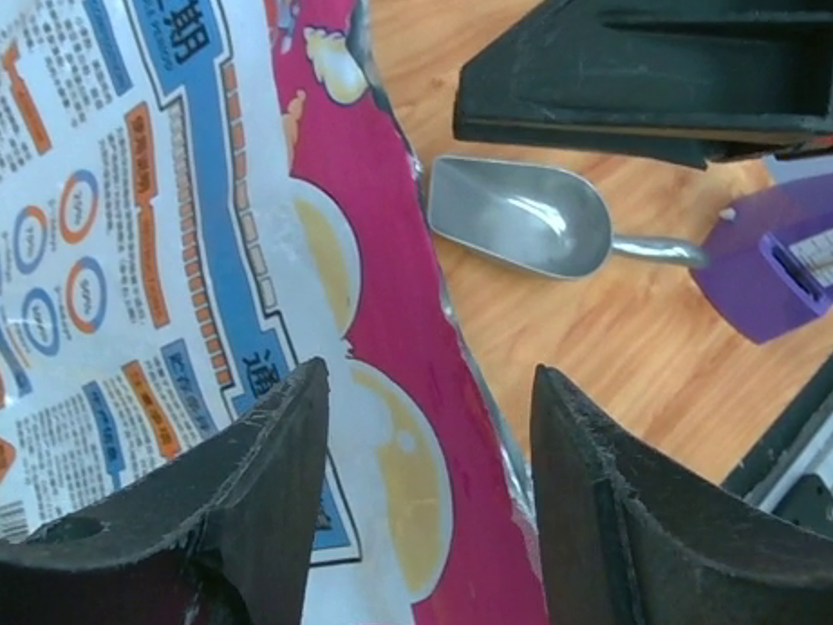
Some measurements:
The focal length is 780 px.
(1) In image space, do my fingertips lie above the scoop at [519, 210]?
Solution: No.
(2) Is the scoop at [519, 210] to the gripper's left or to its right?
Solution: From what I can see, right.
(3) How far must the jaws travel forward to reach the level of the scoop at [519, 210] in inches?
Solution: 12.6 inches.
